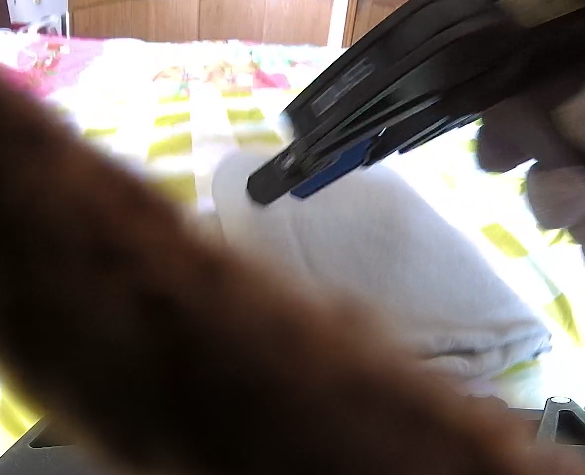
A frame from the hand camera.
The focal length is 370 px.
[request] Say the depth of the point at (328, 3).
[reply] The depth of the point at (328, 3) is 204.4 cm.
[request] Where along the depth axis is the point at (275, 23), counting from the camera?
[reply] Relative to the camera, the point at (275, 23) sits at a depth of 207.2 cm.
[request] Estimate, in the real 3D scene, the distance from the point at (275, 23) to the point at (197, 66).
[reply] The actual distance between the point at (275, 23) and the point at (197, 66) is close to 160.8 cm.
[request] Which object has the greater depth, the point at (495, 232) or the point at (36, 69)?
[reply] Out of the point at (495, 232) and the point at (36, 69), the one further from the camera is the point at (36, 69).
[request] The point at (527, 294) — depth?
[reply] In camera coordinates, the point at (527, 294) has a depth of 27.5 cm.
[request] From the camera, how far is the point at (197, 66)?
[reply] The point at (197, 66) lies at roughly 79.0 cm from the camera.
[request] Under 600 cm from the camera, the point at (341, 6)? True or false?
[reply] True
